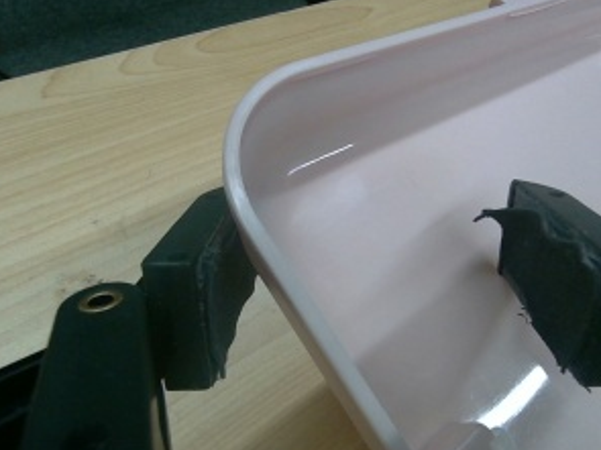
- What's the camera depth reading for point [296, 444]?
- ~17.6 centimeters
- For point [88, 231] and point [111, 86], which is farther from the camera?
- point [111, 86]
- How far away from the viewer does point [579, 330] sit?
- ~7.4 centimeters
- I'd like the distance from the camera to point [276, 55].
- ~29.0 centimeters
